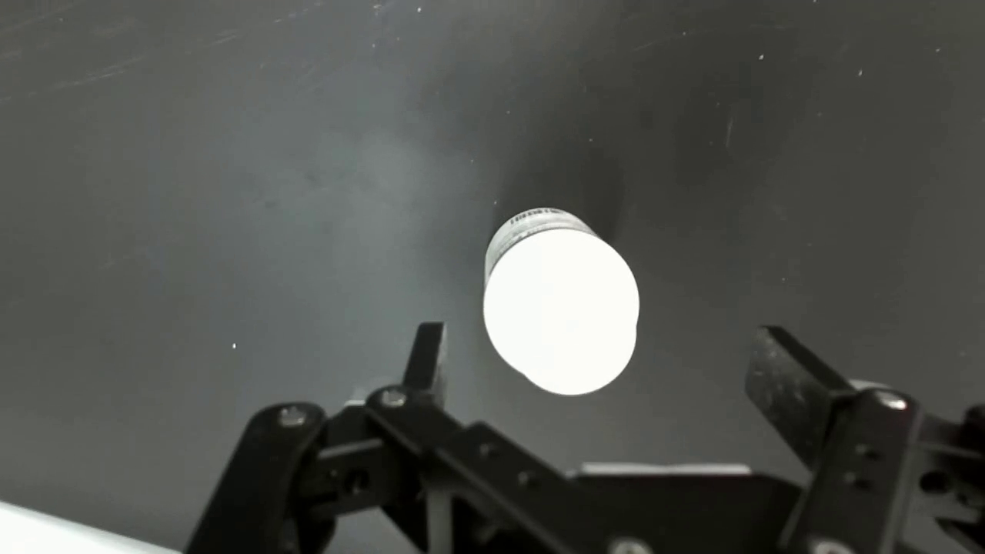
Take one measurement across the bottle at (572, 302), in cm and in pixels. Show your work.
True size ≈ 5.3 cm
Edges: (483, 299), (639, 305)
Size in pixels = √((639 - 483)² + (305 - 299)²) = 156 px
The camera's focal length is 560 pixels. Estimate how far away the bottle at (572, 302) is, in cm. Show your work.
Depth = focal length · true size / size in pixels = 560 · 5.3 / 156 = 19.0 cm
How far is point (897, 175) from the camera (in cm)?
26.2
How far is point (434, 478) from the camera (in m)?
0.09
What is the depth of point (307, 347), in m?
0.28
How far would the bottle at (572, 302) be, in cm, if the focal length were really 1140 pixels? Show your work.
Depth = focal length · true size / size in pixels = 1140 · 5.3 / 156 = 38.7 cm
